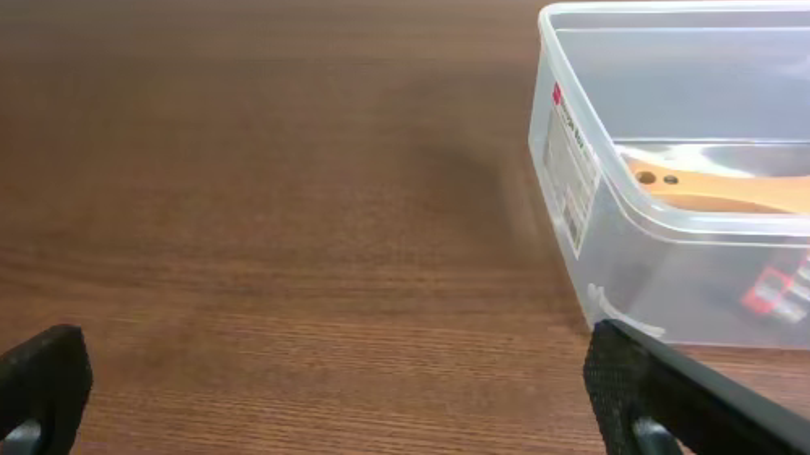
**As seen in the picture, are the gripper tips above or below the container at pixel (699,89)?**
Below.

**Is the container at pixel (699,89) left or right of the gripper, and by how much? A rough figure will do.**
9 inches to the right.

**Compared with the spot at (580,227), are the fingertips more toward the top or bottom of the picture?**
Bottom.

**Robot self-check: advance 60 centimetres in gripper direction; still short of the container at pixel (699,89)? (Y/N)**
N.

